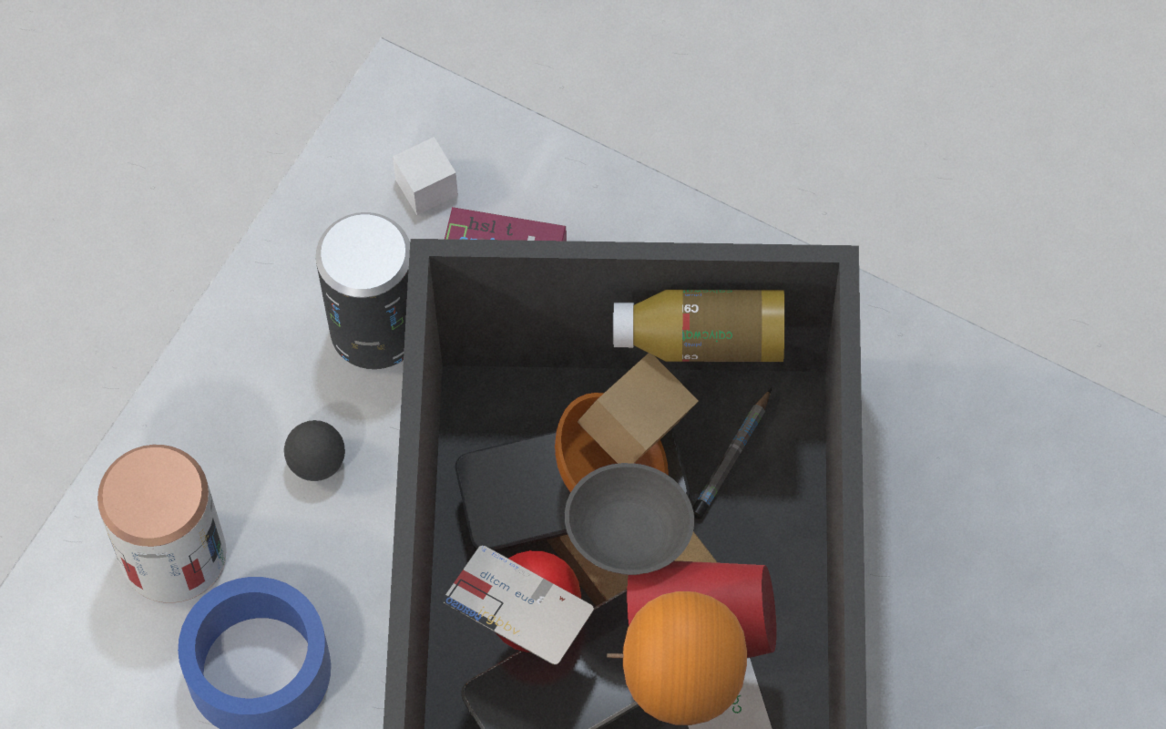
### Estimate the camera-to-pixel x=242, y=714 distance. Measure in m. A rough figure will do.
2.0

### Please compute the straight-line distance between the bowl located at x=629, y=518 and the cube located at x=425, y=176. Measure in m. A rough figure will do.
0.3

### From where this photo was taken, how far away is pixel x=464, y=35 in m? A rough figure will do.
3.3

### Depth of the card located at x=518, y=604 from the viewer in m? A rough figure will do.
2.0

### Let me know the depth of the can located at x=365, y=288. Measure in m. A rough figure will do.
2.1

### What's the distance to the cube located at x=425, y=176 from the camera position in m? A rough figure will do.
2.2

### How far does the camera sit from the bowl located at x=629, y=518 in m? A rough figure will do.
2.0

